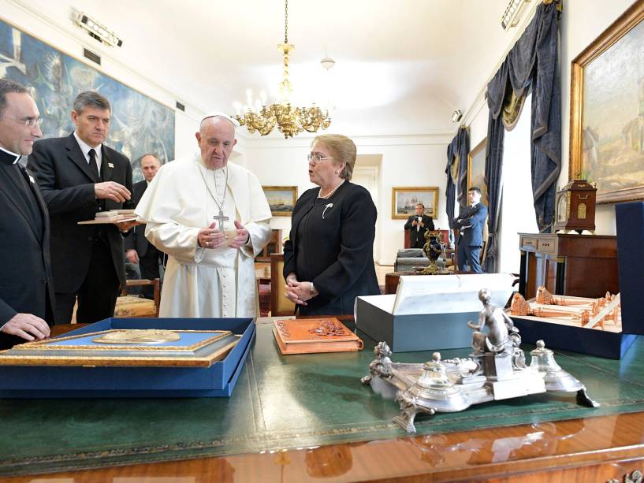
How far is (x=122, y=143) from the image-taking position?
7.54 m

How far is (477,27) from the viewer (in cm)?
744

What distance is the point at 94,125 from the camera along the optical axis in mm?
2653

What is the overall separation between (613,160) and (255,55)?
809cm

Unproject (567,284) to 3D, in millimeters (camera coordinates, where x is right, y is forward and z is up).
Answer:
(1793, 3116, -312)

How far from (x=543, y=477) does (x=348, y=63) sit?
10351mm

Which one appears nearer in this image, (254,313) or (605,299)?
(605,299)

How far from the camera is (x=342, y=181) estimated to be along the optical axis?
2.42 m

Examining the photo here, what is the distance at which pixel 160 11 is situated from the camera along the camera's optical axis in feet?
23.9

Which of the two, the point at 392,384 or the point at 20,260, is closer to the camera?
the point at 392,384

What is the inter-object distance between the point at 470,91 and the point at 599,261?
7.86m

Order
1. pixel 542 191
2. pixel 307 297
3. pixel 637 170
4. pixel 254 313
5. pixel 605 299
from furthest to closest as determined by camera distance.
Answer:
pixel 542 191 → pixel 637 170 → pixel 254 313 → pixel 307 297 → pixel 605 299

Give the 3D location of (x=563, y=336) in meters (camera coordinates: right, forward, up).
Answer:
(0.77, 1.35, -0.30)

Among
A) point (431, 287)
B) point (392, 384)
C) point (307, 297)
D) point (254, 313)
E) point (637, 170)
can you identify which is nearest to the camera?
point (392, 384)

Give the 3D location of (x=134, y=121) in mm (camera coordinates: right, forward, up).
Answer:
(-3603, 7962, 2298)

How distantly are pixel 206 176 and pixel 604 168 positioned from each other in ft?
11.2

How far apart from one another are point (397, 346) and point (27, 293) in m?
1.51

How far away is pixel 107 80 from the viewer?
7.07 m

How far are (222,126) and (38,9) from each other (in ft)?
16.7

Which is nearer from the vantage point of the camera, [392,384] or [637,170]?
[392,384]

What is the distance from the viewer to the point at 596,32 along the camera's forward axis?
388cm

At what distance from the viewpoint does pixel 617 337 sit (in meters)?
1.24

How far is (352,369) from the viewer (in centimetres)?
112
